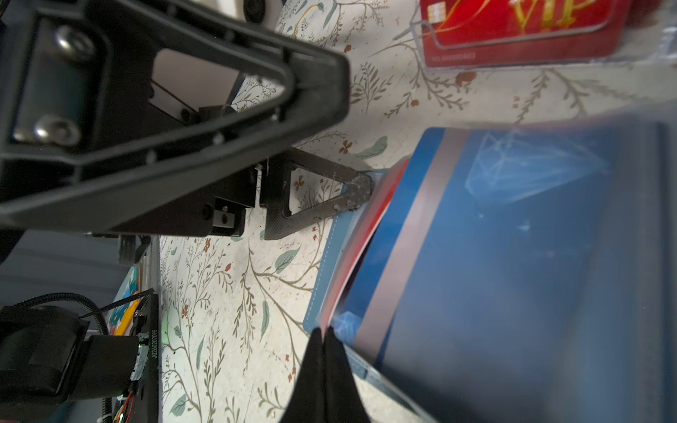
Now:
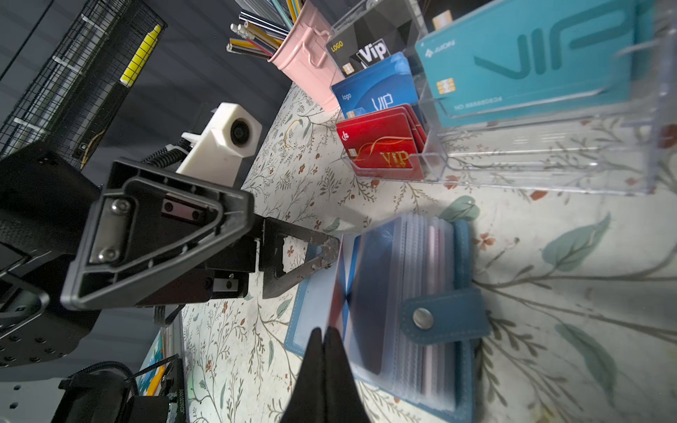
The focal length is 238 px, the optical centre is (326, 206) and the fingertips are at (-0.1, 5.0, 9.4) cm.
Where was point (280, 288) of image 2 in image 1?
[289, 229]
